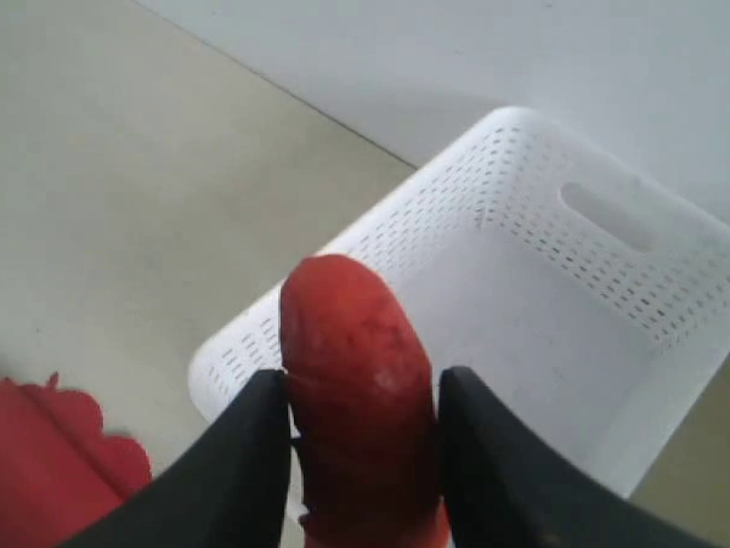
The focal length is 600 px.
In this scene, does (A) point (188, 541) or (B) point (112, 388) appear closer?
(A) point (188, 541)

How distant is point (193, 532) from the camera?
6.6 centimetres

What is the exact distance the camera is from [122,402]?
0.318m

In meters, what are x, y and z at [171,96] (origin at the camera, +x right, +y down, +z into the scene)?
(-0.143, -0.132, 0.438)

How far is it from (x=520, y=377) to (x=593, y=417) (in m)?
0.040

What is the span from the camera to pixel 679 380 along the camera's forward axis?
26.3cm

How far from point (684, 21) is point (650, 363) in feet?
0.572

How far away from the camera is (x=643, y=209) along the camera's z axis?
11.15 inches

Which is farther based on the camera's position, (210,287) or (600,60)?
(210,287)

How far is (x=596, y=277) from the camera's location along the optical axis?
0.331 metres

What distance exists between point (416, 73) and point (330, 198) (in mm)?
96

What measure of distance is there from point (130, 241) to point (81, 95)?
14.5 cm

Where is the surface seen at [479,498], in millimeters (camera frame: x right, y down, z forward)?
(14, 27, 74)

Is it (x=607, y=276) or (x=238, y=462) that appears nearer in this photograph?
(x=238, y=462)

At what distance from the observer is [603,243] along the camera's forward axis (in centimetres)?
31.3

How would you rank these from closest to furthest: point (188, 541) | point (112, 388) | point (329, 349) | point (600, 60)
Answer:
1. point (188, 541)
2. point (329, 349)
3. point (600, 60)
4. point (112, 388)

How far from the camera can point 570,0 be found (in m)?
0.259

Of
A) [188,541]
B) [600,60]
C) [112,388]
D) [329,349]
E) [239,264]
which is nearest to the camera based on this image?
[188,541]

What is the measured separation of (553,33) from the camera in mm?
275

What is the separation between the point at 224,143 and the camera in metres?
0.415

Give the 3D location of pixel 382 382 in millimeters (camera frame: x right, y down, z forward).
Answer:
(3, 18, 100)

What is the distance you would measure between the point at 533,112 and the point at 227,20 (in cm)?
24.7

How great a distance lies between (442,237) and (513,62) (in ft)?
0.342
